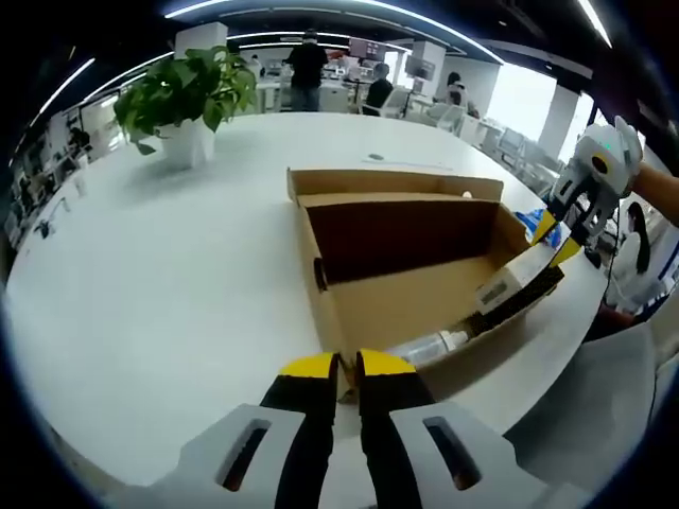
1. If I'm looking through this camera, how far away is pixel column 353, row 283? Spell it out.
Two hundred forty-nine millimetres.
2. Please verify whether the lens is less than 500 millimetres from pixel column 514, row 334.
Yes.
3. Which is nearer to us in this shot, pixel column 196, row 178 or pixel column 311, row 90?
Pixel column 196, row 178.
